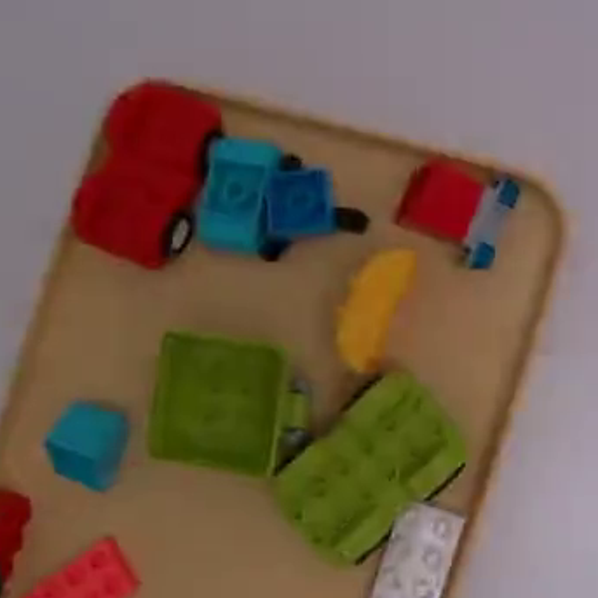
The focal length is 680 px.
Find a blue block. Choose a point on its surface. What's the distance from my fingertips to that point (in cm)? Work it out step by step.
Where the fingertips would meet: pixel (323, 553), depth ≈ 9.5 cm
Blue block: pixel (86, 443), depth ≈ 35.5 cm
Forward = object depth - fingertip depth = 35.5 - 9.5 = 26.0 cm
Right of the fingertips ≈ -12.3 cm
Down from the fingertips ≈ 3.7 cm
Total distance = √(forward² + right² + down²) = √(26.0² + (-12.3)² + 3.7²) = 29.0 cm
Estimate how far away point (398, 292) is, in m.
0.333
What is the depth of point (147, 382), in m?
0.381
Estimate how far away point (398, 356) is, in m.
0.356
